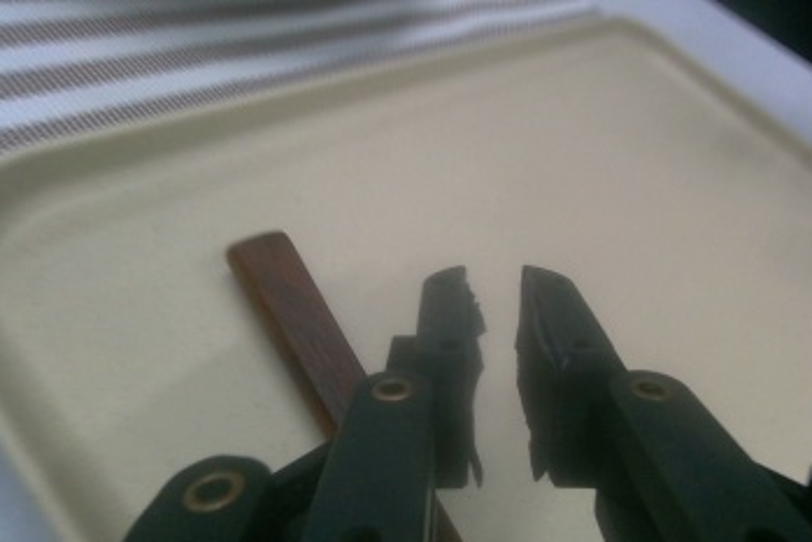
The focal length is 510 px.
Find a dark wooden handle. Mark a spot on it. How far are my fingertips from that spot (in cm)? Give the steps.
Where the fingertips would meet: pixel (487, 313), depth ≈ 11.4 cm
Dark wooden handle: pixel (289, 308), depth ≈ 12.7 cm
Forward = object depth − fingertip depth = 12.7 − 11.4 = 1.3 cm
Right of the fingertips ≈ -4.9 cm
Down from the fingertips ≈ 0.0 cm
Straight-line distance = √(forward² + right² + down²) = √(1.3² + (-4.9)² + 0.0²) = 5.1 cm
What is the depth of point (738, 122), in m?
0.315
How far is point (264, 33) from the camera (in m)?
0.204
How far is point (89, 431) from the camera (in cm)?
10.1
